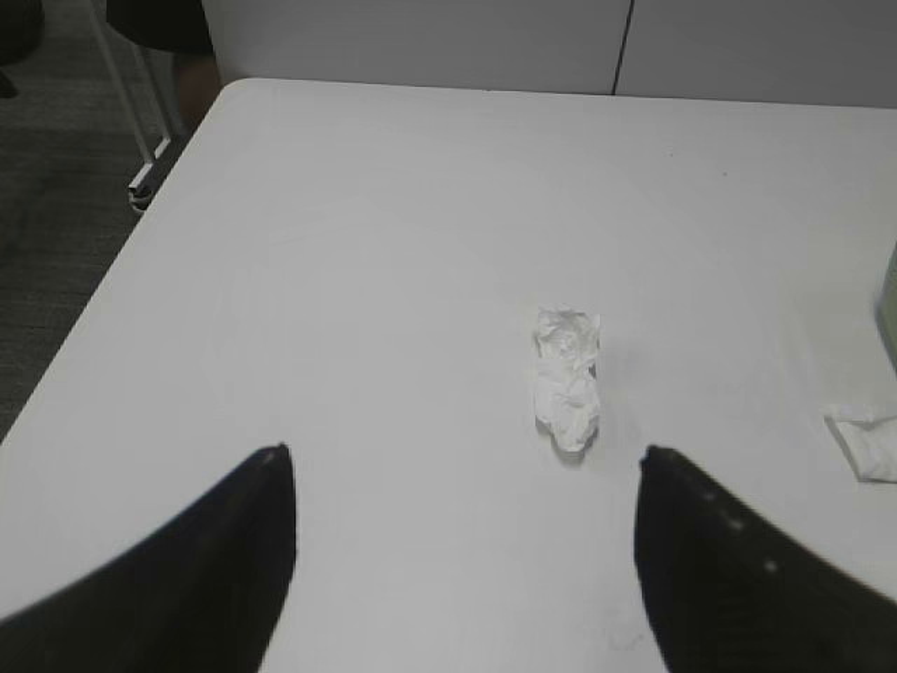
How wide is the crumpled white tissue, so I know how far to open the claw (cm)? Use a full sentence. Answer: The width across the crumpled white tissue works out to 3.6cm.
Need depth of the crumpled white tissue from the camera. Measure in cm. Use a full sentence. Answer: By my estimate, the crumpled white tissue is 40.6cm from the camera.
